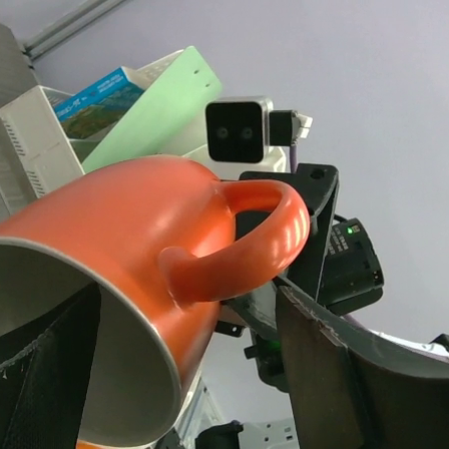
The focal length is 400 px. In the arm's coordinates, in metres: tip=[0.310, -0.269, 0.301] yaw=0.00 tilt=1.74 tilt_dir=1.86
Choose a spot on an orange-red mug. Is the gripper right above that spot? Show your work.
Orange-red mug: pixel (142, 226)
Where the gripper would land: (128, 319)
Error right in the picture ≈ -0.041 m (measured parallel to the ground, though from here the point appears right of the landing spot)
Error up in the picture ≈ -0.022 m (measured parallel to the ground, though from here the point appears above the landing spot)
Picture right, in the arm's axes = (cos(yaw), sin(yaw)) = (cos(0.00), sin(0.00)) = (1.000, 0.000)
Picture up, in the arm's axes = (-sin(yaw), cos(yaw)) = (0.000, 1.000)
Move = error right · picture right + error up · picture up = -0.041 · (1.000, 0.000) + (-0.022) · (0.000, 1.000) = (-0.041, -0.022) m
Target = tip + move = (0.310, -0.269) + (-0.041, -0.022) = (0.269, -0.291) m
Length of the move = √((-0.041)² + (-0.022)²) = 0.047 m
Lined up (within 0.02 m)? 0.047 ≥ 0.02, so no
